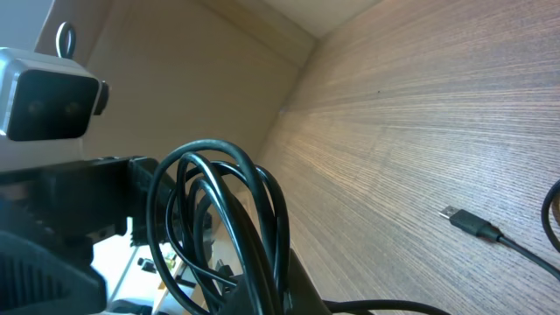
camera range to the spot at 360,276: 29.8 cm
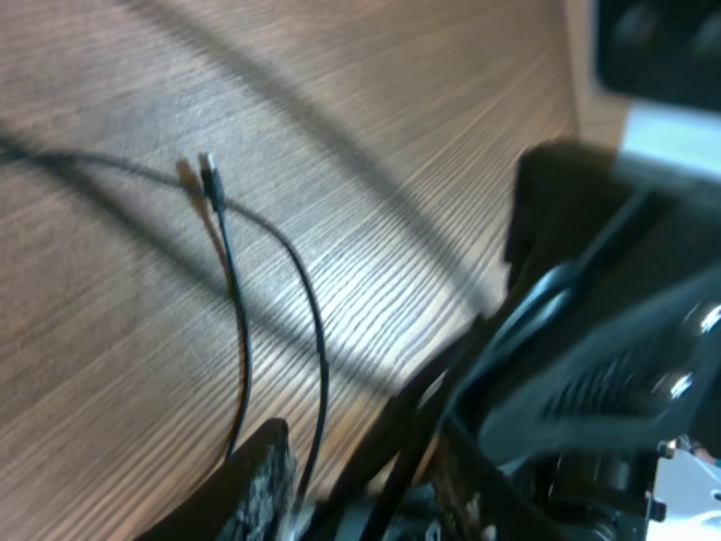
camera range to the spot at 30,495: 18.7 cm
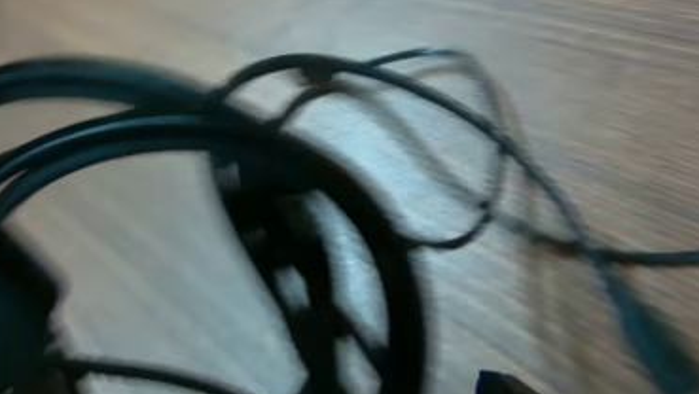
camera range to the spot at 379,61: 28.9 cm
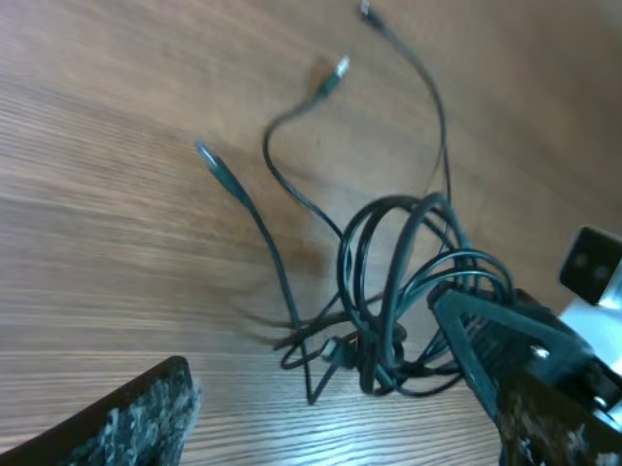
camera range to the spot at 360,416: 37.7 cm
